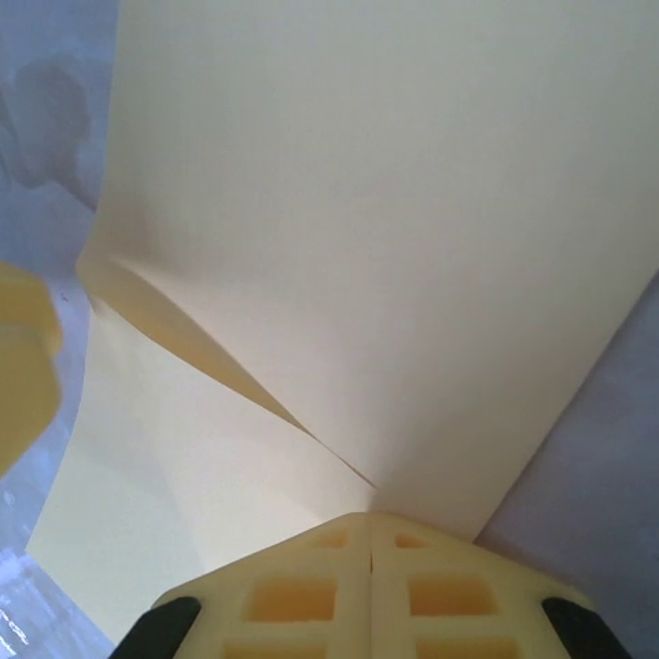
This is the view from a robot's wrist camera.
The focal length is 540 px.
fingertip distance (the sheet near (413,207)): 6 cm
